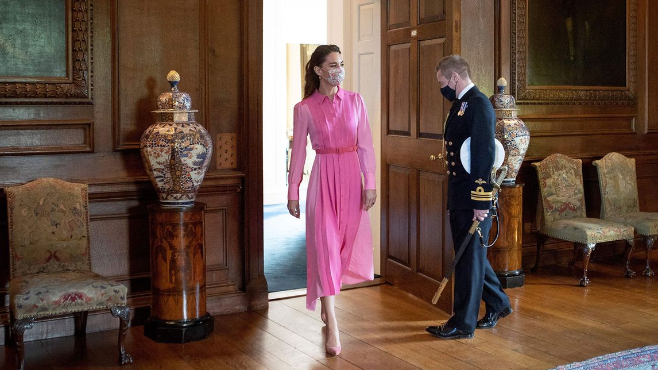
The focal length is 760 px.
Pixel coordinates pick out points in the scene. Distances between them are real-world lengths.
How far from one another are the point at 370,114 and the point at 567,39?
5.94 feet

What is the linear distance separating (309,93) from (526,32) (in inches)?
98.2

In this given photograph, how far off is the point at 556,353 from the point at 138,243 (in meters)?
2.56

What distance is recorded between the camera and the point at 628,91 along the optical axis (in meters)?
6.68

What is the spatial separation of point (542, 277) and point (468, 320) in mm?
1790

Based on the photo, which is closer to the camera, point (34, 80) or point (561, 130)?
point (34, 80)

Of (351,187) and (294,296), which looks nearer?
(351,187)

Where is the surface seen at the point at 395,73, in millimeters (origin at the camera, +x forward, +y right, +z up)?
(5395, 473, 797)

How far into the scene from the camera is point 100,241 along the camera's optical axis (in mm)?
4610

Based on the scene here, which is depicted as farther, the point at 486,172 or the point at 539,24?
the point at 539,24

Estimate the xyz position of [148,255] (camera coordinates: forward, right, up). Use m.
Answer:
(4.79, -1.13, -0.45)

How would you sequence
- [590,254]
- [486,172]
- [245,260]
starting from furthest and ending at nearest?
[590,254]
[245,260]
[486,172]

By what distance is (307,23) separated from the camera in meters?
10.9

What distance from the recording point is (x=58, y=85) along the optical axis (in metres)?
4.39

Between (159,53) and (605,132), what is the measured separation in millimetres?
3928

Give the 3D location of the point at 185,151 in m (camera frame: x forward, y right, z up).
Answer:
(4.19, -0.79, 0.19)

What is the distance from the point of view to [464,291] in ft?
14.1

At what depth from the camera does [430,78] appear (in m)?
4.98

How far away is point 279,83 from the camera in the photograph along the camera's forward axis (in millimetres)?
10645

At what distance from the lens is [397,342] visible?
4.31m

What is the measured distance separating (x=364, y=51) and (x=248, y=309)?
7.29ft

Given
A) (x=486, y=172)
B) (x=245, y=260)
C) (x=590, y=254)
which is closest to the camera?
(x=486, y=172)

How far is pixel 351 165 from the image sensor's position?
4190 millimetres
